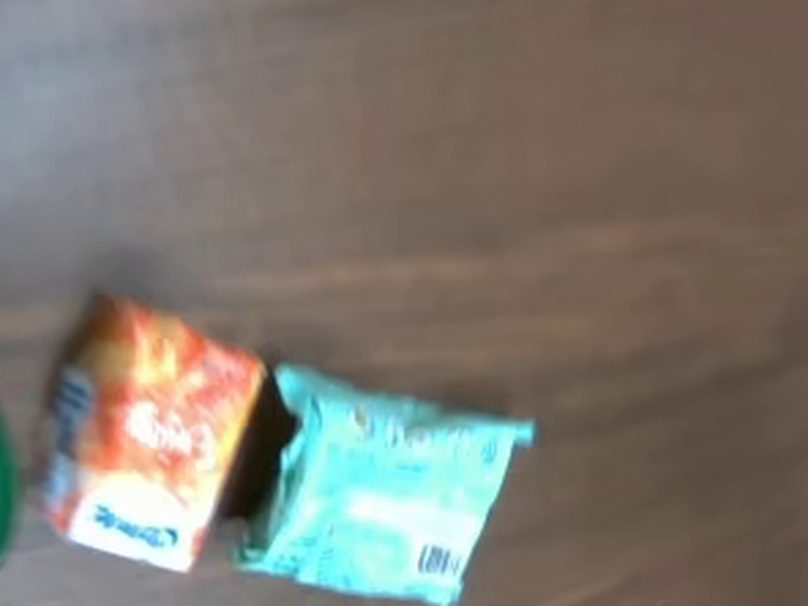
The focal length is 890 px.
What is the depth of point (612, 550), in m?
0.41
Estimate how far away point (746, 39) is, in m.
0.38
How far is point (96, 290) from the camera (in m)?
0.28
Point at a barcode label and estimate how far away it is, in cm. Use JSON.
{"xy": [438, 563], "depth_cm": 34.0}
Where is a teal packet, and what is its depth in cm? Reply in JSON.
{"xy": [364, 528], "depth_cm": 31.5}
